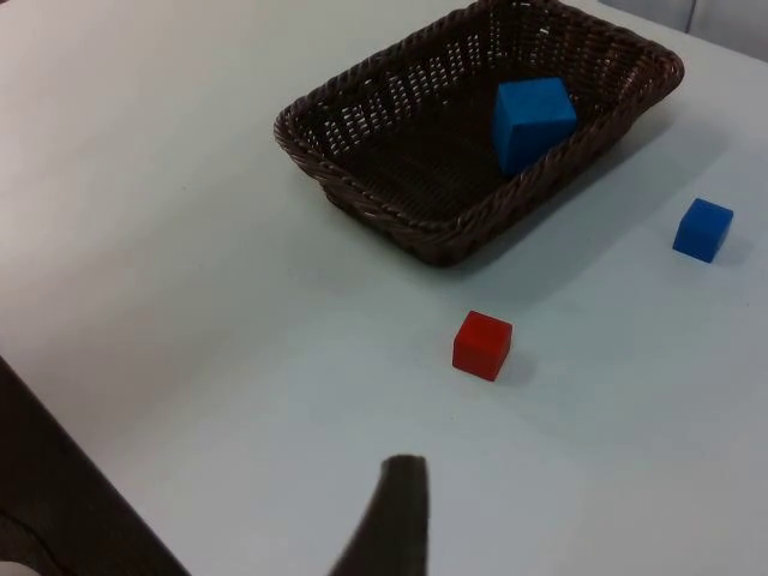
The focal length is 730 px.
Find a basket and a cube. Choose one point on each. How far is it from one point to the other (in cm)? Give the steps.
Basket: at (390, 216), depth: about 48.9 cm
Cube: at (534, 120), depth: about 54.4 cm
Difference in the image plane: about 13.2 cm
Depth difference = 54.4 - 48.9 = 5.5 cm
Straight-line distance = sqrt(difference in the image plane^2 + depth difference^2) = sqrt(13.2^2 + 5.5^2) = 14.3 cm
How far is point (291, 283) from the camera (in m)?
0.537
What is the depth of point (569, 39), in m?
0.641
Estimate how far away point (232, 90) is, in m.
0.707
